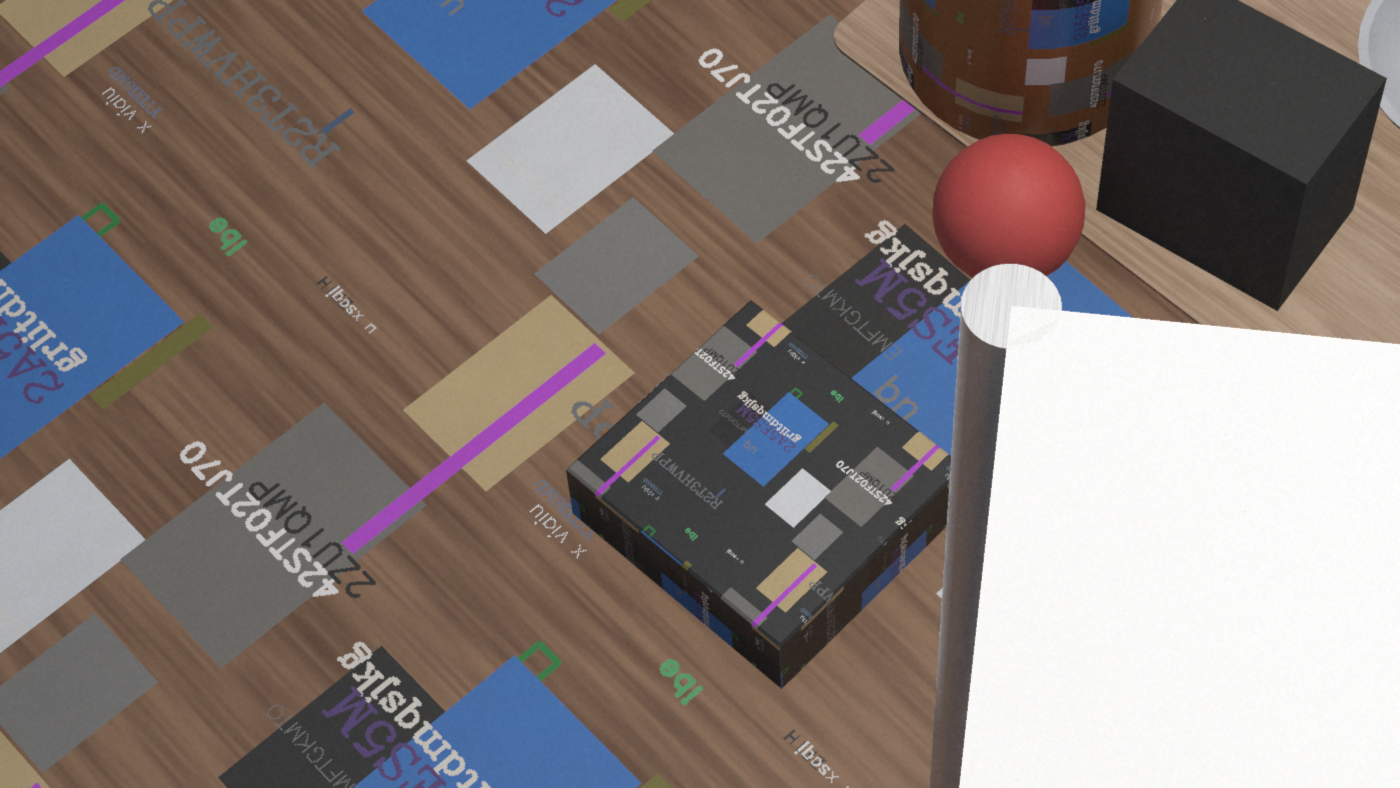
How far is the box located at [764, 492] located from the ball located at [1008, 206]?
Roughly 0.111 meters in a straight line.
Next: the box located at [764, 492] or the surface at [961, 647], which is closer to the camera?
The surface at [961, 647], it seems.
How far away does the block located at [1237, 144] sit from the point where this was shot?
Looks like 0.873 meters.
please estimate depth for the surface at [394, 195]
0.957 meters, roughly.
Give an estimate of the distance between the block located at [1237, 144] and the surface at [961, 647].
0.257 meters
